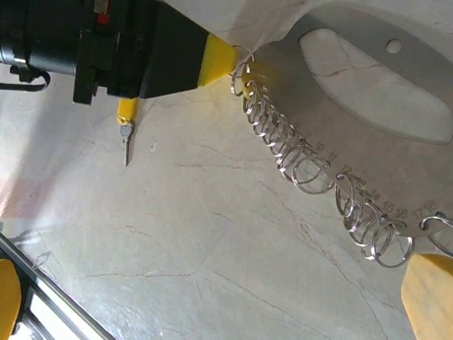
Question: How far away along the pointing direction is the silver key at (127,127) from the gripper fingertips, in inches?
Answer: 9.6 inches

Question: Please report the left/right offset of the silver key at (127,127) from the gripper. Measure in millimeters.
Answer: Left: 70 millimeters

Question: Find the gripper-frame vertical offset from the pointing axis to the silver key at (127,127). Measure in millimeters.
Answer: Down: 75 millimeters

